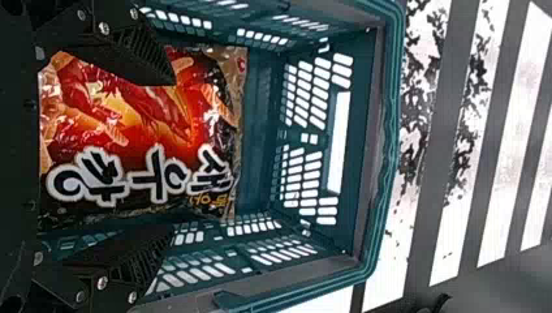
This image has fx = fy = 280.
farthest of the crate located at x=383, y=157 and pixel x=458, y=162	Pixel x=458, y=162.
pixel x=527, y=54 camera distance	2.33 metres.
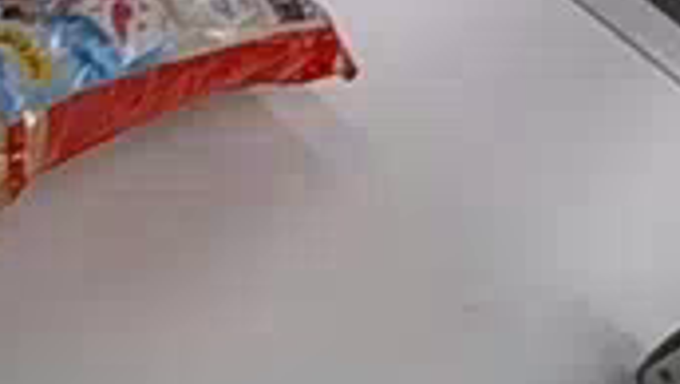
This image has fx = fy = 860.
farthest of pixel x=258, y=128 and the snack bag located at x=61, y=9	Pixel x=258, y=128.
pixel x=85, y=13 camera distance	0.25 metres.
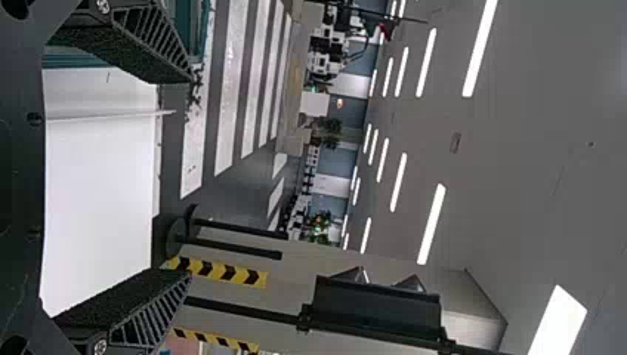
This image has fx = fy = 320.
farthest of pixel x=228, y=62 and pixel x=280, y=176	Pixel x=280, y=176.
the ceiling located at x=518, y=126 camera distance	2.77 metres.
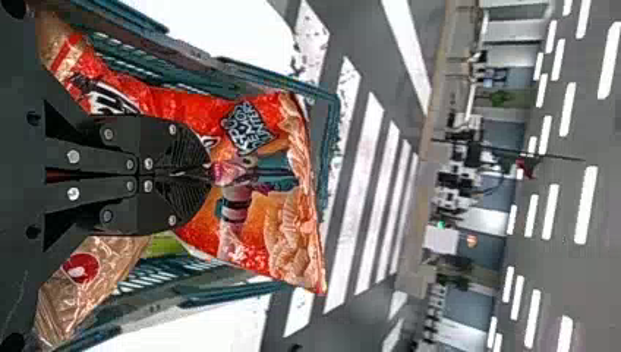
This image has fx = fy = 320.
farthest of pixel x=582, y=25 and pixel x=375, y=288	Pixel x=582, y=25.
pixel x=566, y=24 camera distance	8.97 metres.
